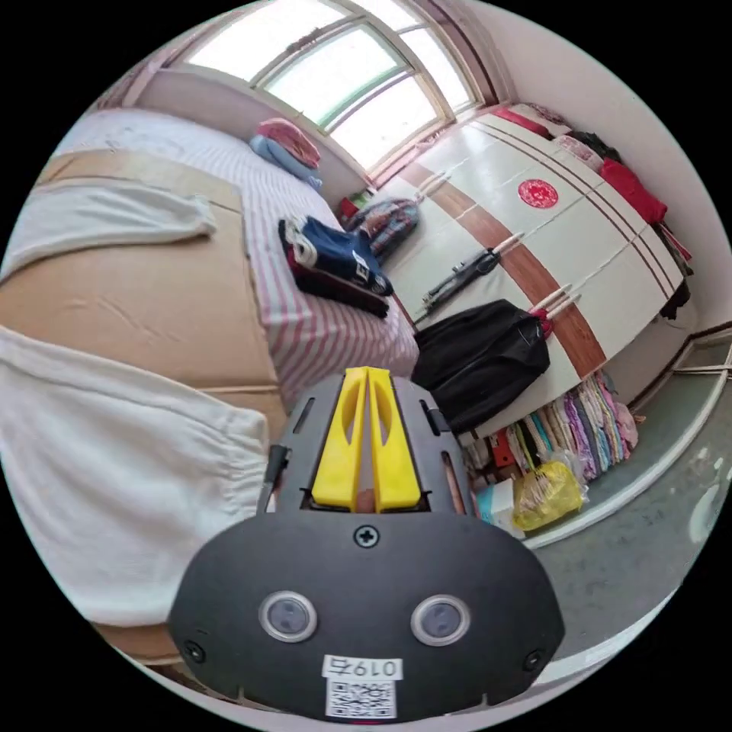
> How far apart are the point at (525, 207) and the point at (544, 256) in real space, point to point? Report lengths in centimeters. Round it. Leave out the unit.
52
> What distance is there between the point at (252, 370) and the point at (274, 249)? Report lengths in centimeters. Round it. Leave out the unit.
40
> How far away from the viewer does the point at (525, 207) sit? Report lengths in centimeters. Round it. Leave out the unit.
117
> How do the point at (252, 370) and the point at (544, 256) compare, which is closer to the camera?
point at (252, 370)
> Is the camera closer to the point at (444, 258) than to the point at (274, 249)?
nope
